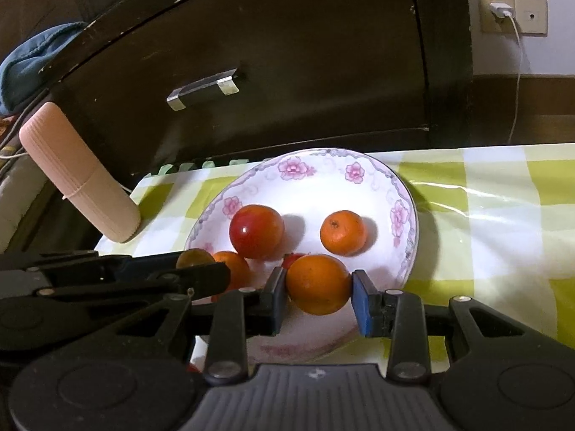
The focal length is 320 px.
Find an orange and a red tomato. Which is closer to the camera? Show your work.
Orange: at (317, 280), depth ~ 13.1 cm
Red tomato: at (256, 227), depth ~ 22.7 cm
Comparison: 13.1 < 22.7
Answer: orange
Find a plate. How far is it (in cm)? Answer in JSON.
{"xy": [310, 183], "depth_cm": 27.9}
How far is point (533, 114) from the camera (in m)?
0.651
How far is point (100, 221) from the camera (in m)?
0.303
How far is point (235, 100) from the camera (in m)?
0.329
